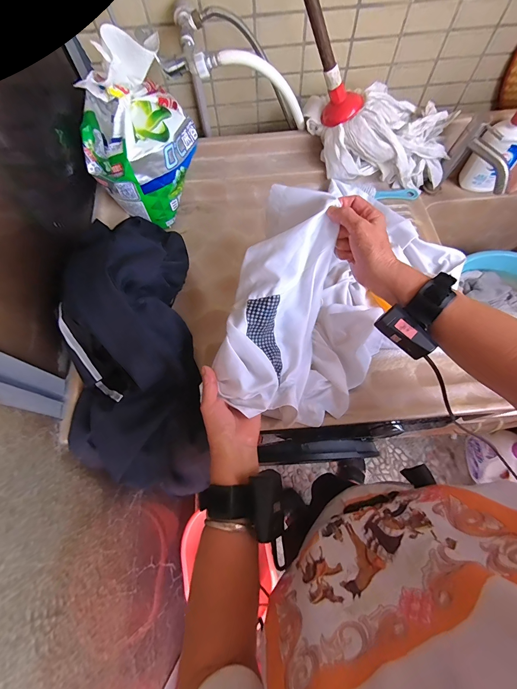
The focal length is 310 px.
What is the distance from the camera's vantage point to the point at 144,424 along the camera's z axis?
0.444 metres

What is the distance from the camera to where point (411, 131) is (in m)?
0.584

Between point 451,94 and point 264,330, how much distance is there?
806 mm

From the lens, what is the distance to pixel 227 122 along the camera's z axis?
76.1 cm

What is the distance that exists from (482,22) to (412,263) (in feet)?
1.763

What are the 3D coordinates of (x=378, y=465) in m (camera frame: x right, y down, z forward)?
(0.496, 0.501, 1.288)

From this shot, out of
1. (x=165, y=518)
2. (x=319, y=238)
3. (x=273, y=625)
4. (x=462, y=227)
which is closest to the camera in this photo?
(x=273, y=625)

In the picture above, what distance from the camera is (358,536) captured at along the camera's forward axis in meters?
0.308

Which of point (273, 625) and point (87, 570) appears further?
point (87, 570)

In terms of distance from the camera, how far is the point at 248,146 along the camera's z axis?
68.1cm

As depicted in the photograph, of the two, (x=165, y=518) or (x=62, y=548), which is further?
(x=165, y=518)

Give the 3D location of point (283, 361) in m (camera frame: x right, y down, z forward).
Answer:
(0.036, 0.024, 0.450)

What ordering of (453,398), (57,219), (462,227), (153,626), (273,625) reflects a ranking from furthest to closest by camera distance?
(462,227) → (153,626) → (57,219) → (453,398) → (273,625)

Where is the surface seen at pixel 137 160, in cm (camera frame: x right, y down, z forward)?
(-20.9, -31.9, 53.9)

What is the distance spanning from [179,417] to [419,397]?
36.7cm

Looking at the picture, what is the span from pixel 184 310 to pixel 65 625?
50.5 cm

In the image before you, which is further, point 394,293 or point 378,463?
point 378,463

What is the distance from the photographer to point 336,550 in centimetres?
31.0

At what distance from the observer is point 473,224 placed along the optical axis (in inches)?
33.09

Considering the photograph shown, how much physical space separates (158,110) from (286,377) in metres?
0.531

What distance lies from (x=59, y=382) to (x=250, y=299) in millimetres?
315

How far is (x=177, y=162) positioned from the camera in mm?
584

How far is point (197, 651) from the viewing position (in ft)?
0.934
